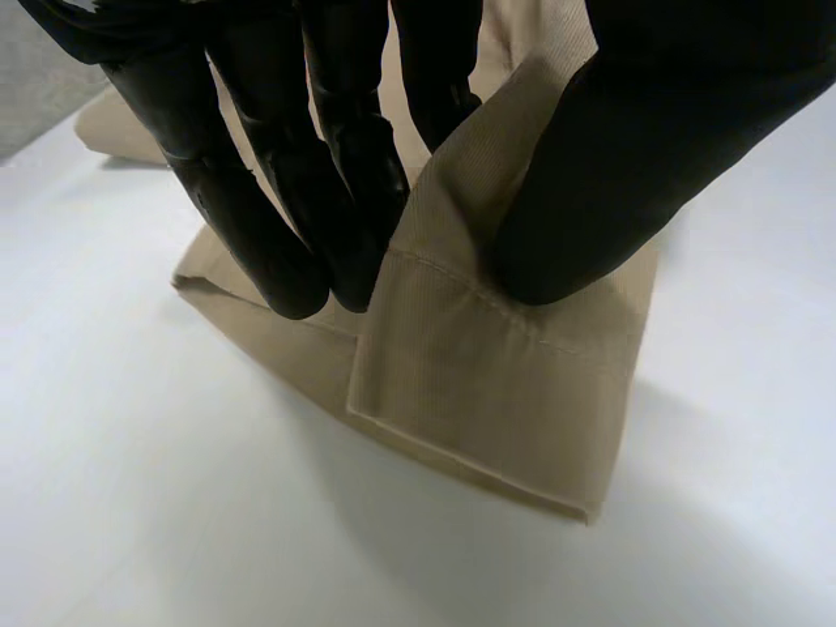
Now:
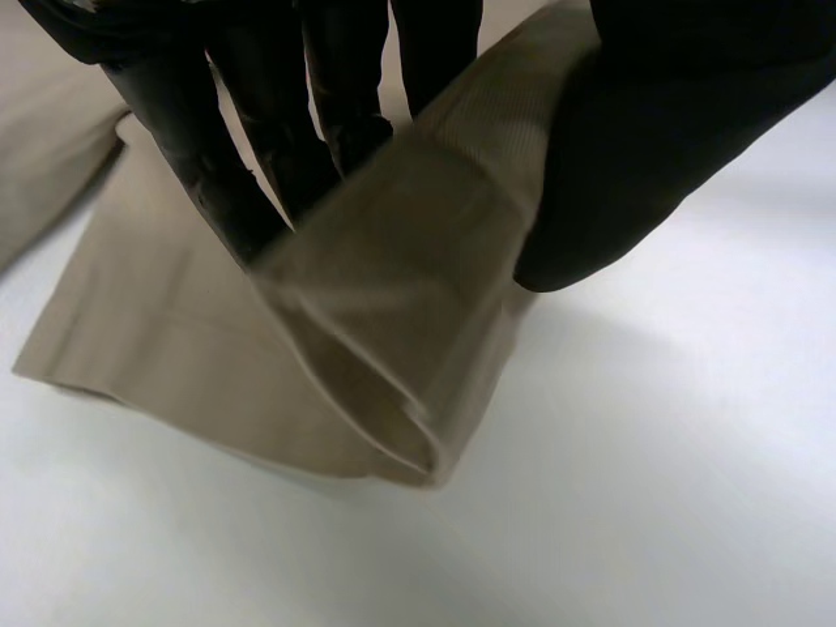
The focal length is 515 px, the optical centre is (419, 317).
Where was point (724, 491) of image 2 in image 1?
out of view
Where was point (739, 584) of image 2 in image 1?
out of view
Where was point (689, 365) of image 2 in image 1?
out of view
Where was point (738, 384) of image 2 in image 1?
out of view
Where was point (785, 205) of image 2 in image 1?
out of view
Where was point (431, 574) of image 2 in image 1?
out of view
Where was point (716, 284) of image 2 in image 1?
out of view
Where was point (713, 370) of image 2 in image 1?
out of view
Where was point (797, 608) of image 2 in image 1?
out of view
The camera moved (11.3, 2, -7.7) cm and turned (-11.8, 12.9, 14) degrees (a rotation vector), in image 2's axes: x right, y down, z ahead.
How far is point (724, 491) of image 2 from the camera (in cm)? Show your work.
Same point in image 1: out of view, so can't triangulate
Depth: about 17.8 cm
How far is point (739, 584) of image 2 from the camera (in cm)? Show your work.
Same point in image 1: out of view, so can't triangulate
Depth: about 16.8 cm
